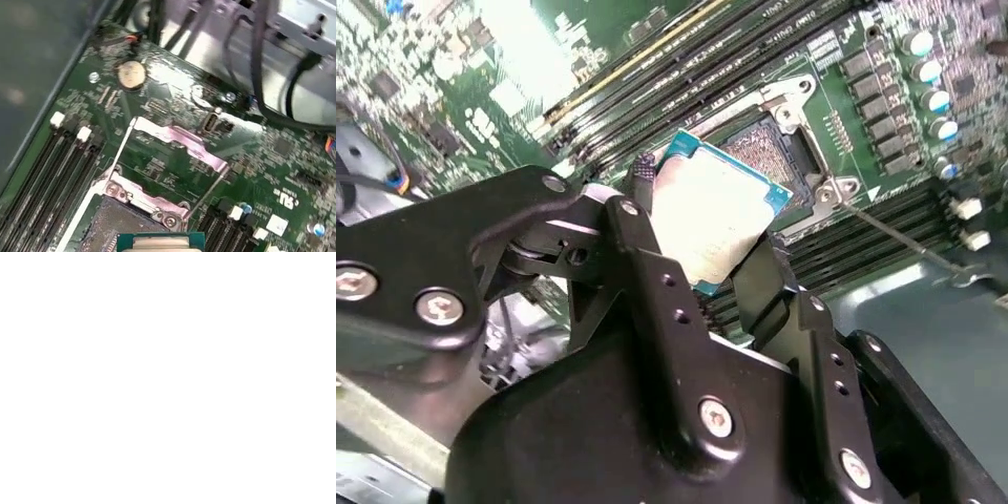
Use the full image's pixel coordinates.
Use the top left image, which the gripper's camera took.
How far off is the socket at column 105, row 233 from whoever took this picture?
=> About 8.0 in
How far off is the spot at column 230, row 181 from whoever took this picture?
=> About 8.7 in
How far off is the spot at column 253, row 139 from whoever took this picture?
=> About 9.0 in
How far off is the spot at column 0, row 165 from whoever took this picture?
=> About 7.2 in
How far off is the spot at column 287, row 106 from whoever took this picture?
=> About 9.4 in
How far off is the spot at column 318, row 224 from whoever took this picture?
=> About 8.4 in
